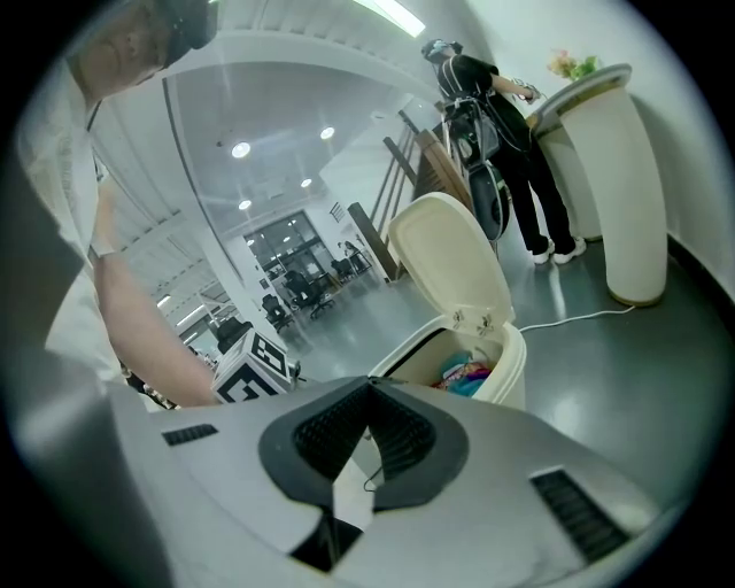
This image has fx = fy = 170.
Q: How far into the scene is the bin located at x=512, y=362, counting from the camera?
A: Depth: 183 millimetres.
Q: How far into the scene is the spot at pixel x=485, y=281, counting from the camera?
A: Depth: 239 millimetres.
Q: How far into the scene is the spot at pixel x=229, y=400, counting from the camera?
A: Depth: 134 millimetres.
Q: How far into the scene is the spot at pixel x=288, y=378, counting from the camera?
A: Depth: 179 millimetres.
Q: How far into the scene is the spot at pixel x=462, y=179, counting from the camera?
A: Depth: 1305 millimetres.
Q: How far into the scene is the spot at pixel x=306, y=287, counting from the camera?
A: Depth: 3610 millimetres.
